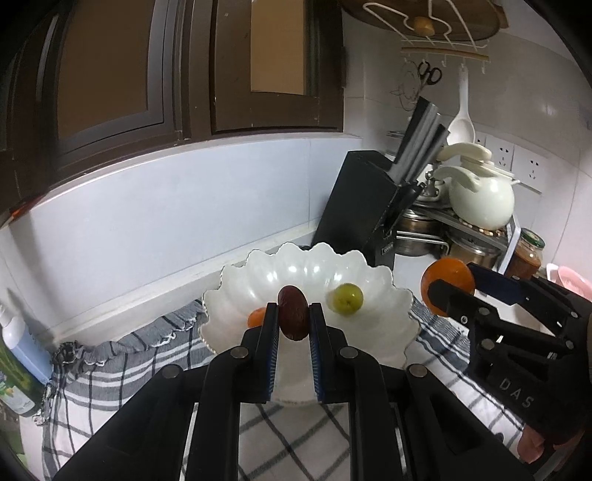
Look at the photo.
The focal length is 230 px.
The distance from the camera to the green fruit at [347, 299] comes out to 12.7 inches.
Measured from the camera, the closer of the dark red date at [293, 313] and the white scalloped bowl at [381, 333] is the dark red date.
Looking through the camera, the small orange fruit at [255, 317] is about 11.4 inches away.
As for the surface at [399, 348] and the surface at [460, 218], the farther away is the surface at [460, 218].
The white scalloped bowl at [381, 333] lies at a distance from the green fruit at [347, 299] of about 2.8 inches.
